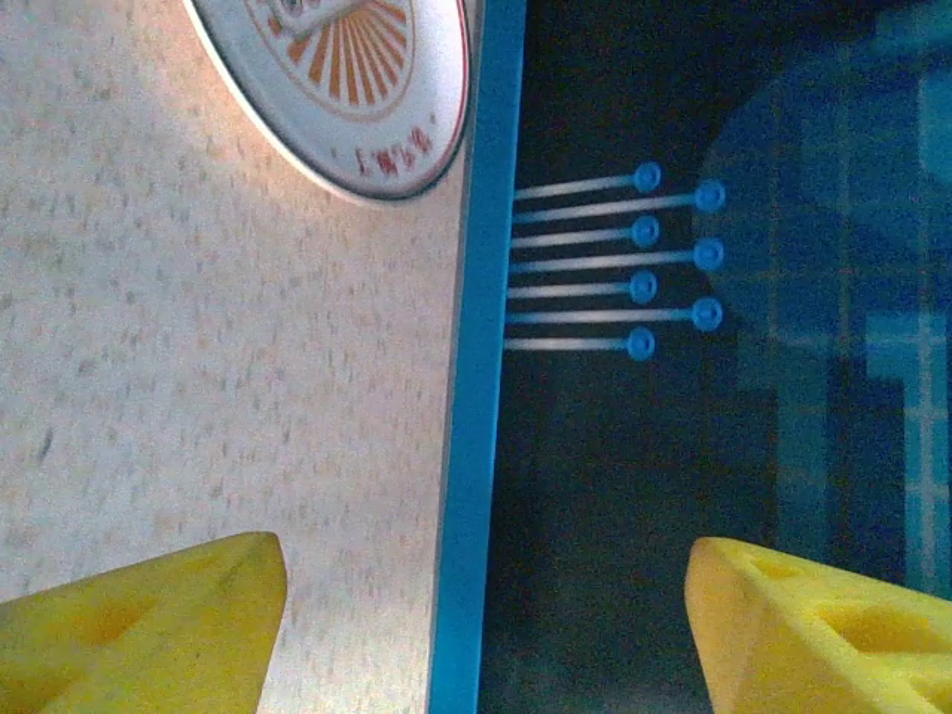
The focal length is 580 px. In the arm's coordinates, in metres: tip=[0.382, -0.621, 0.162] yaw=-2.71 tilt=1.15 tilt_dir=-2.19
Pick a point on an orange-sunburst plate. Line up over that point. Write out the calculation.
Orange-sunburst plate: pixel (357, 89)
Going straight down, the gripper lands at: (40, 478)
Gap right in the picture ≈ 0.120 m
Gap up in the picture ≈ 0.156 m
Picture right, in the arm's axes = (cos(yaw), sin(yaw)) = (cos(-2.71), sin(-2.71)) = (-0.908, -0.418)
Picture up, in the arm's axes = (-sin(yaw), cos(yaw)) = (0.418, -0.908)
Move = gap right × picture right + gap up × picture up = 0.120 × (-0.908, -0.418) + 0.156 × (0.418, -0.908) = (-0.044, -0.192) m
New position = tip + move = (0.382, -0.621) + (-0.044, -0.192) = (0.338, -0.813) m
Length of the move = √((-0.044)² + (-0.192)²) = 0.197 m
Lined up before the move (within 0.02 m)? 0.197 ≥ 0.02, so no
